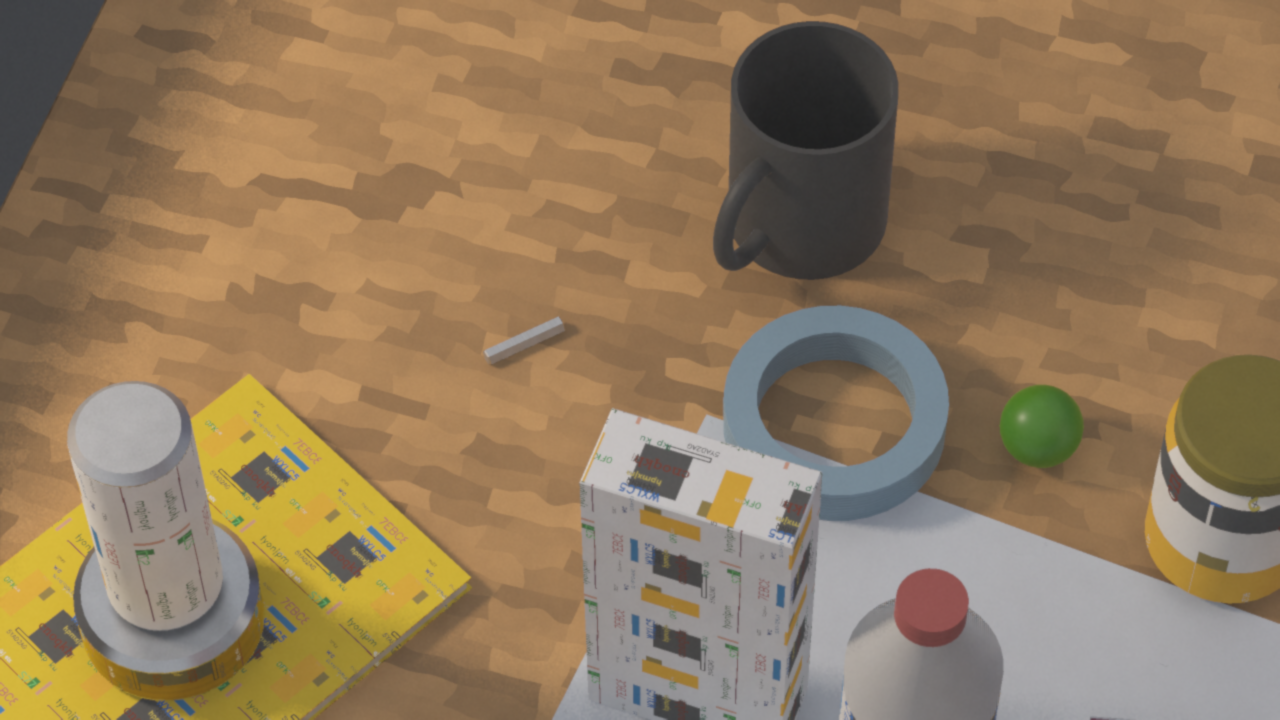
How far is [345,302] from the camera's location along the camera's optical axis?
175.8 cm

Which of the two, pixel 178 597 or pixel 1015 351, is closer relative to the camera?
pixel 178 597

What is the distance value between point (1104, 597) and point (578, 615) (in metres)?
0.25

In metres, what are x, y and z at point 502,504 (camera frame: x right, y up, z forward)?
(-0.066, -0.069, 1.694)

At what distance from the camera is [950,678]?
147.2 centimetres

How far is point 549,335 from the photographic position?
5.712ft

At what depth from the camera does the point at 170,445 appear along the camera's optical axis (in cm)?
150.2

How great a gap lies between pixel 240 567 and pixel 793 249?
322mm

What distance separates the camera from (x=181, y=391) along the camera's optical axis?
5.677 feet

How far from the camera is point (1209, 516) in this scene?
5.236 ft

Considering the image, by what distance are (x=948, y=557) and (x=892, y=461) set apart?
5.2 centimetres

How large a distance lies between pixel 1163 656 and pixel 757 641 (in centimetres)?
22.4

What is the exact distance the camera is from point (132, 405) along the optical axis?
151.3 centimetres

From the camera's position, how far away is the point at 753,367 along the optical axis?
5.591 feet

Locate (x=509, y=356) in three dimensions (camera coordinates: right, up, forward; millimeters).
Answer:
(-64, 2, 1740)

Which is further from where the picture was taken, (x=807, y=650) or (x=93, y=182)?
(x=93, y=182)

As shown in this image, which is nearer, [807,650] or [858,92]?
[807,650]

